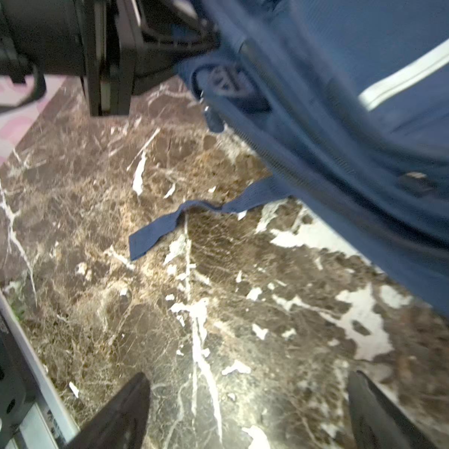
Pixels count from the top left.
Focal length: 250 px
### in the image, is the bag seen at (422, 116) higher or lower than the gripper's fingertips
higher

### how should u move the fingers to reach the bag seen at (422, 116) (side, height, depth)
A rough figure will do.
right 0.08 m / up 0.08 m / forward 0.05 m

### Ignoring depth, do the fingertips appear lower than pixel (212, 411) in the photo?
no

